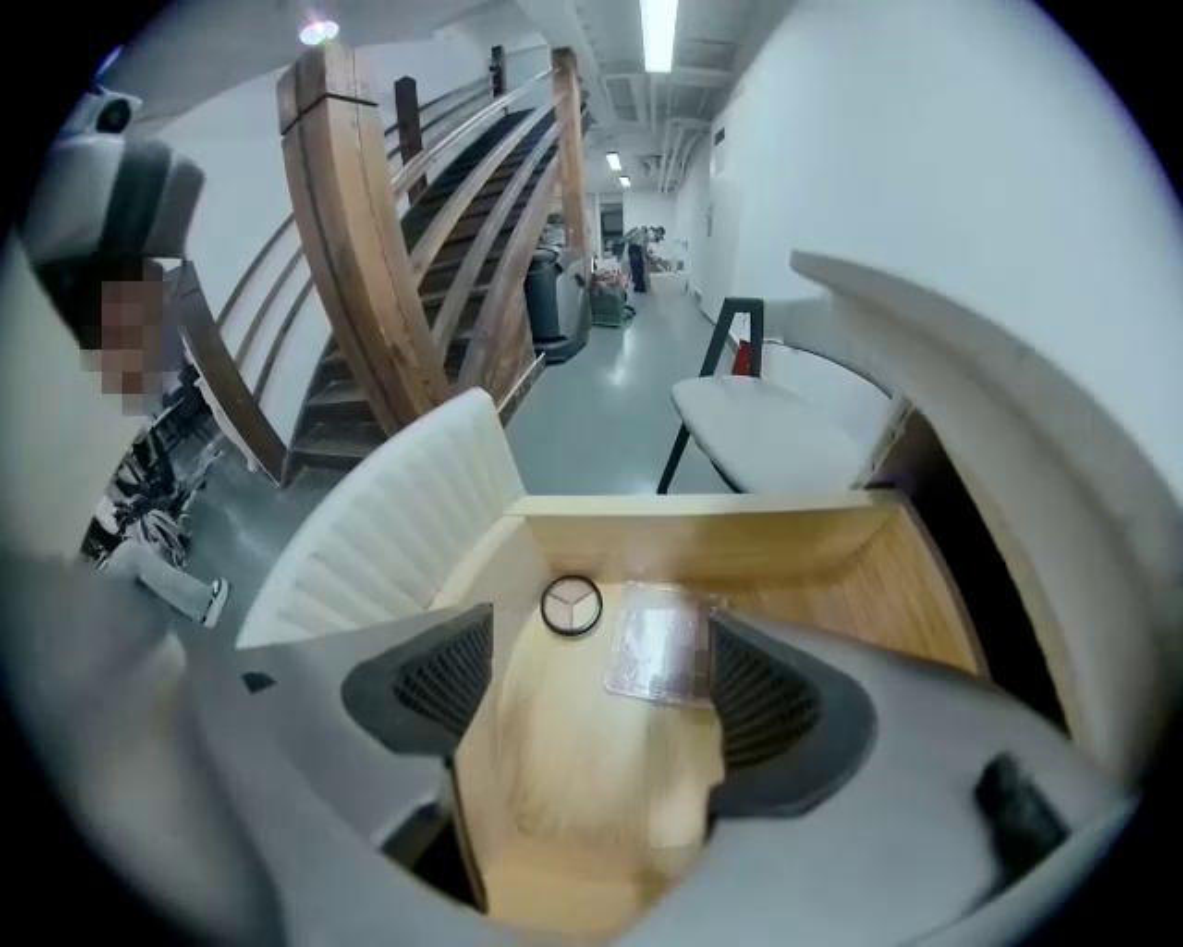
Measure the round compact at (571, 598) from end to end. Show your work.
True size ≈ 4.8 cm
Opposite edges: (571, 576), (571, 637)
Size in the image = 637 - 576 = 61 px
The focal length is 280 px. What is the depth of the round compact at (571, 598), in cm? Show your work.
Depth = focal length × true size / size in the image = 280 × 4.8 / 61 = 22.0 cm
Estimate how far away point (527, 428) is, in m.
1.326
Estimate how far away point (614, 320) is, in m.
2.394
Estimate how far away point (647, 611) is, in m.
0.209
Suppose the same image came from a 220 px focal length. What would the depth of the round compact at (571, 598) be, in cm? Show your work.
Depth = focal length × true size / size in the image = 220 × 4.8 / 61 = 17.3 cm
